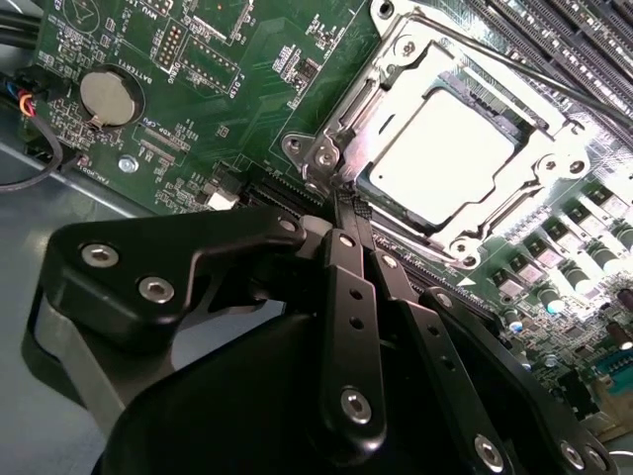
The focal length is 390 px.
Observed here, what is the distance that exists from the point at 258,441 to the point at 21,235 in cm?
12.9

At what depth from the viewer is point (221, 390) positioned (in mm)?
64

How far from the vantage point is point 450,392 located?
74mm

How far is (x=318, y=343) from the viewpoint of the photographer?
0.250ft

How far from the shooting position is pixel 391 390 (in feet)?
0.265

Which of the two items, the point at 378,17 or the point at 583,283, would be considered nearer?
the point at 378,17

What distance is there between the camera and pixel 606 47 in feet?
0.413

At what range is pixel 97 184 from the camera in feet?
0.549

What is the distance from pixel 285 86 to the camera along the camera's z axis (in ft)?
0.464

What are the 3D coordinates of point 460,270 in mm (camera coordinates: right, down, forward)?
(67, 16, 181)

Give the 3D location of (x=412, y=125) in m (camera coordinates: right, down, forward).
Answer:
(0.035, -0.039, 0.138)

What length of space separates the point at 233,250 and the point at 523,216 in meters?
0.128

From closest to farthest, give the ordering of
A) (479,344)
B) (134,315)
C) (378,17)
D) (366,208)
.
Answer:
(134,315), (479,344), (378,17), (366,208)

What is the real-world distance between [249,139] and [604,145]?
0.441 feet

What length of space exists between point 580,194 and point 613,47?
0.180 feet

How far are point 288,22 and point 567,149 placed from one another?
4.37 inches

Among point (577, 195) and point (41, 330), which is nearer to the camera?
point (41, 330)

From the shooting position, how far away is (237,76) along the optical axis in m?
0.141

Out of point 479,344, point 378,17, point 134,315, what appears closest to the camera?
point 134,315

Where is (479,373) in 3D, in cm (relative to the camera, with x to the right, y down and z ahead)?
(4.1, 3.5, 9.8)

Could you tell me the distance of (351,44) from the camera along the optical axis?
0.132 metres

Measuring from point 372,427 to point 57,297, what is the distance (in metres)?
0.058

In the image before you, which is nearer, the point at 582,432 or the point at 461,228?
the point at 582,432
